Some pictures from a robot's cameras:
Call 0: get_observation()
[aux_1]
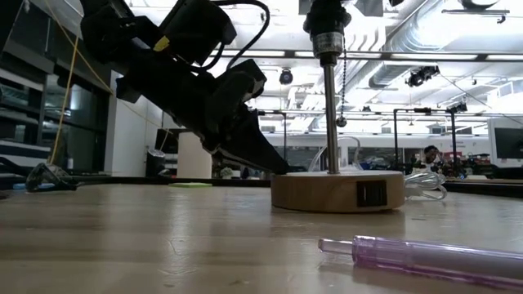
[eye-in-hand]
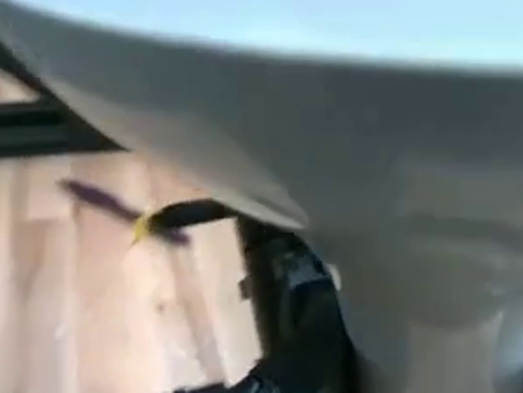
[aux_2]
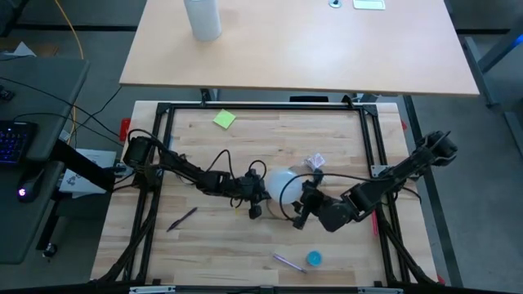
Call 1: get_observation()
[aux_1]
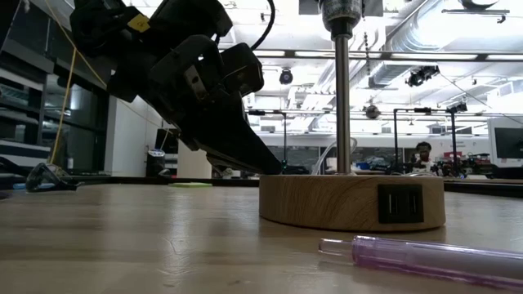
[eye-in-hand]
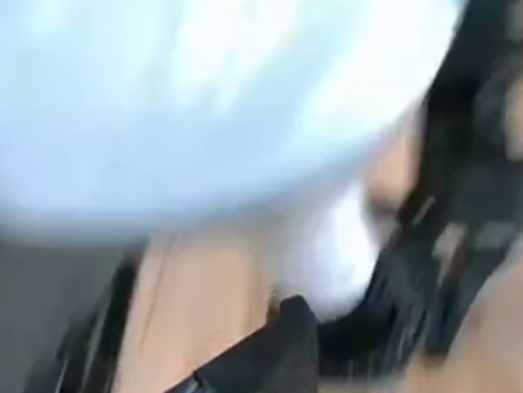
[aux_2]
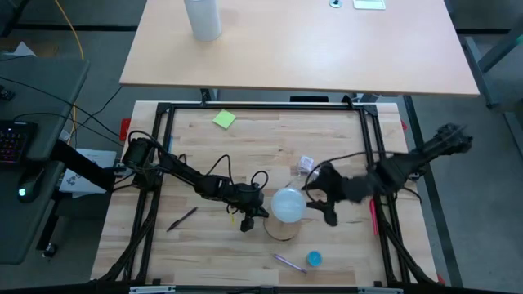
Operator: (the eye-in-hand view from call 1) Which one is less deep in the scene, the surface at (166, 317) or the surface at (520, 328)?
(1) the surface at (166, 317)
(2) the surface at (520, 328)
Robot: (2)
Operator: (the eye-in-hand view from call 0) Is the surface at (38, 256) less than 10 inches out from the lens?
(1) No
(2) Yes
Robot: (1)
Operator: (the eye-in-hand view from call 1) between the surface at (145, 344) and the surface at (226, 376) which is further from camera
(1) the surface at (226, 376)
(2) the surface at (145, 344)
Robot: (2)
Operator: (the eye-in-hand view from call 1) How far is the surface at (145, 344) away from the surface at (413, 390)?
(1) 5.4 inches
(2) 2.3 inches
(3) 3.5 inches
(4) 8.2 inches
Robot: (4)
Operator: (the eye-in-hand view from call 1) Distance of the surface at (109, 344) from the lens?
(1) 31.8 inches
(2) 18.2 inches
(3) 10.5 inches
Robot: (2)
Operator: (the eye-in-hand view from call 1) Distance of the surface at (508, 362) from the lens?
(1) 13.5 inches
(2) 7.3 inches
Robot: (1)
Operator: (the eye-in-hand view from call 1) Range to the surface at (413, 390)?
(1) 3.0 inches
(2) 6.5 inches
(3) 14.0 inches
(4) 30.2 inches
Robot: (3)
